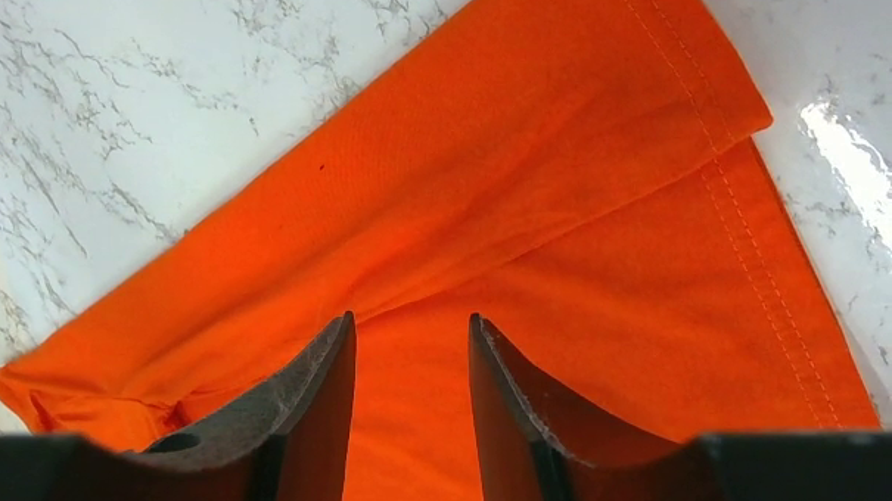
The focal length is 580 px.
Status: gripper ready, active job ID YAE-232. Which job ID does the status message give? YAE-232
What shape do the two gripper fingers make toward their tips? Tapered, narrowing to points
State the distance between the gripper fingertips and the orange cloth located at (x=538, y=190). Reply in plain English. The separation between the fingertips and the orange cloth located at (x=538, y=190) measures 10.1 cm.
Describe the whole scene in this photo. A bright orange cloth with stitched hems lies partly folded over on a white, grey-veined marble-look surface. Two dark gripper fingers reach in from the bottom edge, above the cloth. A bright patch of glare shows on the surface at the right.
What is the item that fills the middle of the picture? It is a piece of orange fabric, partly folded over.
